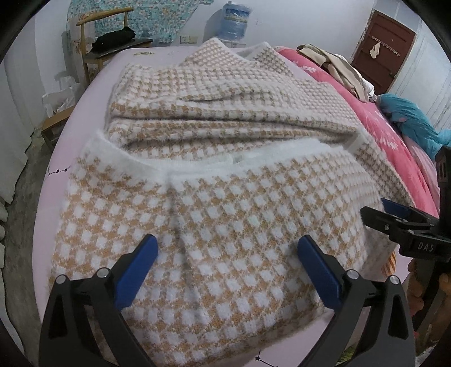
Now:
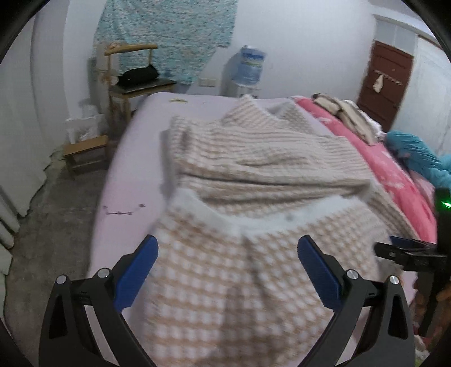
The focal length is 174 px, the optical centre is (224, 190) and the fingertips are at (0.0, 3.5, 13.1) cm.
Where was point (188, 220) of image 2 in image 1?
[95, 166]
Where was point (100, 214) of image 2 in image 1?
[45, 177]
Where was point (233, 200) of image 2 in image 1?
[167, 140]
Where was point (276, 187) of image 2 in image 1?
[225, 122]
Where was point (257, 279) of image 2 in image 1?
[179, 242]
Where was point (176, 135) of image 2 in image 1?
[122, 81]
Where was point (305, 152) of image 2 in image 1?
[273, 88]
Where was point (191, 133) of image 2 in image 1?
[133, 75]
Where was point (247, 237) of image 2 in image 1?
[172, 184]
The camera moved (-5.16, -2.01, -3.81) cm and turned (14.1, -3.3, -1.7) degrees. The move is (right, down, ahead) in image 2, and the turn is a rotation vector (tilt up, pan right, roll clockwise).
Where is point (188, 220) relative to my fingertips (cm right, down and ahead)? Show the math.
In image 1: (95, 166)
Lens distortion: too large to triangulate
Depth ≈ 14.7 cm
Right of the camera = (x − centre x) × depth / focal length = (188 − 224) × 14.7 / 174 = -3.0 cm
Down from the camera = (y − centre y) × depth / focal length = (220 − 190) × 14.7 / 174 = 2.5 cm
Offset = (right, down, depth) − fingertips = (-3.0, 2.5, 14.7) − (0.0, 3.5, 13.1) = (-3.0, -1.0, 1.6) cm
If I closed now, would that point be between the fingertips? no
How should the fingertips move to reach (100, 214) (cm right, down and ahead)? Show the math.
In image 1: (45, 177)
Lens distortion: too large to triangulate
Depth ≈ 16.4 cm
Right of the camera ≈ -14.6 cm
Down from the camera ≈ 2.9 cm
Offset = (right, down, depth) − fingertips = (-14.6, 2.9, 16.4) − (0.0, 3.5, 13.1) = (-14.6, -0.6, 3.3) cm
If I closed now, would that point be between the fingertips? no
